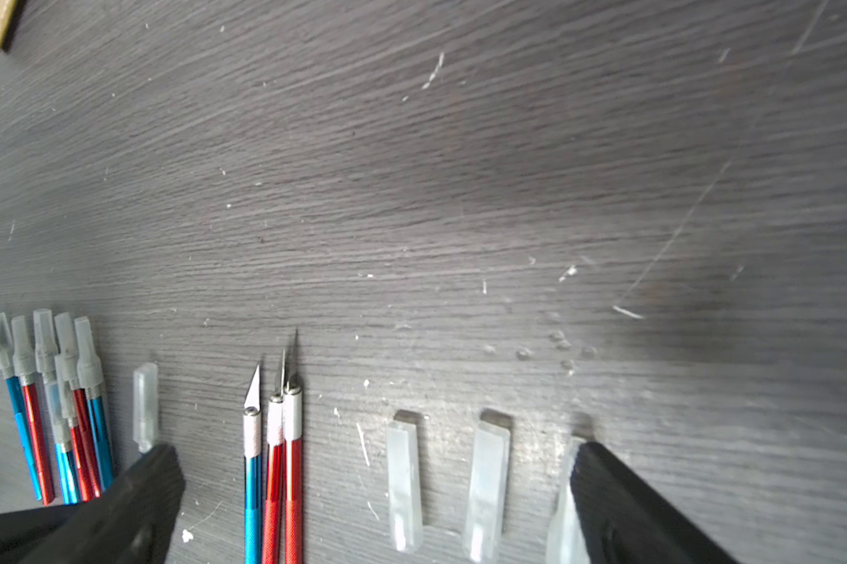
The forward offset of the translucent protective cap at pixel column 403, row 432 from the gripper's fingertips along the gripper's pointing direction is 0.045 metres.
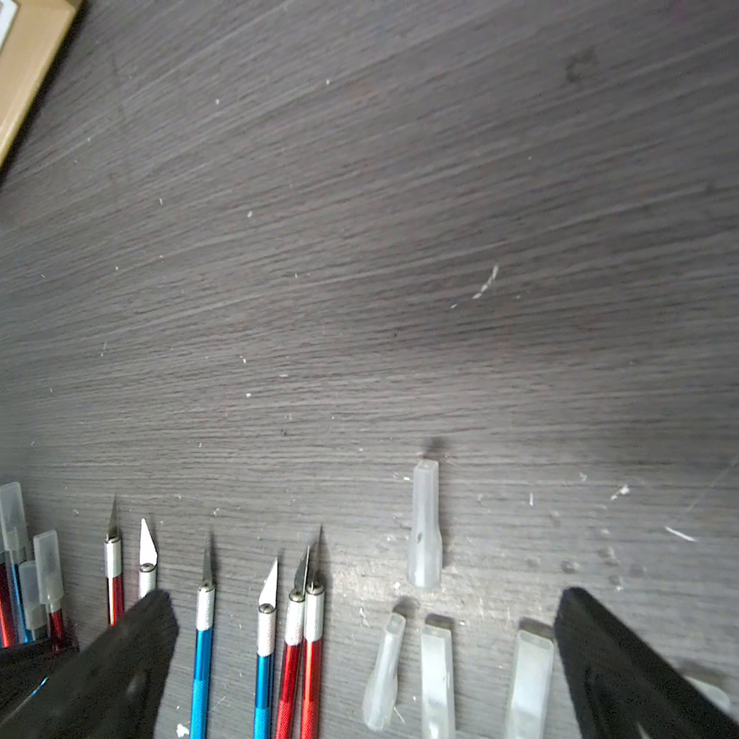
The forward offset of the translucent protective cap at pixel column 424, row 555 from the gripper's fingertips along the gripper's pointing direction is 0.041 metres.
